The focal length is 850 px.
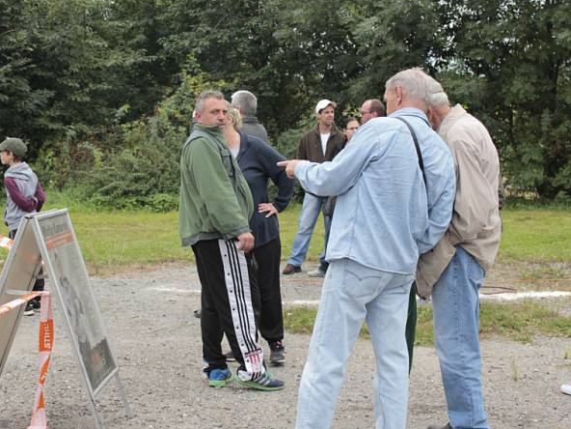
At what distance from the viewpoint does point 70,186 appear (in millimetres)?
18451

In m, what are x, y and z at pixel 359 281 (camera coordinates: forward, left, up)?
(4.01, -0.34, -0.31)

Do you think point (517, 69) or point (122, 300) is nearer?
point (122, 300)

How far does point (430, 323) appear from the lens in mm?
7408

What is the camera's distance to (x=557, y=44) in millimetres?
17026

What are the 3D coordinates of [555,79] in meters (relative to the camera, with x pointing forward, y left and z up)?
(18.07, -5.61, 2.80)

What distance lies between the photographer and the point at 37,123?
20.4 metres

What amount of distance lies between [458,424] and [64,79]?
1819 cm

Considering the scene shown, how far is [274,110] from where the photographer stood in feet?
71.8

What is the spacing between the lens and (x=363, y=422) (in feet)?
16.6

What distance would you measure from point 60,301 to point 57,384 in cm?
139

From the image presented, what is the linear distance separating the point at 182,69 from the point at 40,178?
4682mm

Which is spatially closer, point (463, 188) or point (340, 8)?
point (463, 188)

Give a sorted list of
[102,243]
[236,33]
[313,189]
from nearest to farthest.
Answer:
[313,189] → [102,243] → [236,33]

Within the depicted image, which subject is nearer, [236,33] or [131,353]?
[131,353]

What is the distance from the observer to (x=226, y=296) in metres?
5.51

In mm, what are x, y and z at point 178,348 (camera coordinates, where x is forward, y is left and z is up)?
(6683, 837, -1049)

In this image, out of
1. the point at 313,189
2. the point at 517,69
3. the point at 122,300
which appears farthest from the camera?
the point at 517,69

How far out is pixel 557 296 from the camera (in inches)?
342

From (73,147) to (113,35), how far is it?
479 centimetres

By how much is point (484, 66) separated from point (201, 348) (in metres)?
13.3

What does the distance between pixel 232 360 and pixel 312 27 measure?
48.0 feet

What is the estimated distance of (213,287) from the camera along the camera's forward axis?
18.1ft
